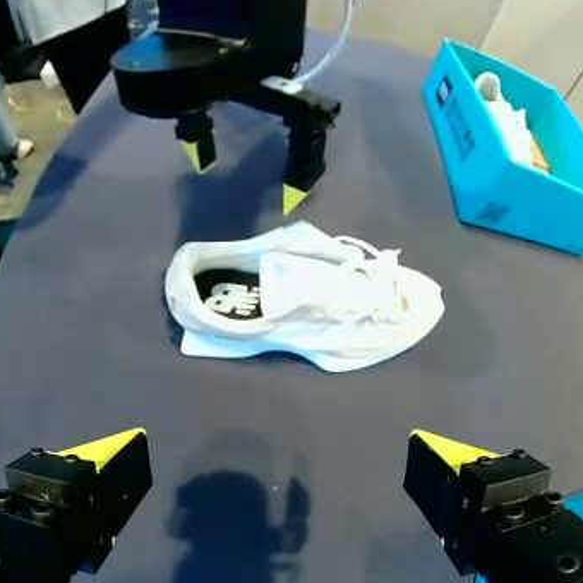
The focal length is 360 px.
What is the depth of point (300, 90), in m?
0.18
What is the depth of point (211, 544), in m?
0.29
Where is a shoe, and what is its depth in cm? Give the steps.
Location: (276, 307)
Edge pixels: (297, 354), (311, 227)
Apparent size = sqrt((311 - 297)**2 + (354 - 227)**2) = 128 px
True size ~ 11.7 cm
Distance = focal length * true size / apparent size = 360 * 11.7 / 128 = 32.9 cm
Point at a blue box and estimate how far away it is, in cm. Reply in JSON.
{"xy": [566, 208], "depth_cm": 40.1}
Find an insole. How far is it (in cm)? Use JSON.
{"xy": [227, 290], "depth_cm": 35.3}
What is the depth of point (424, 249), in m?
0.45
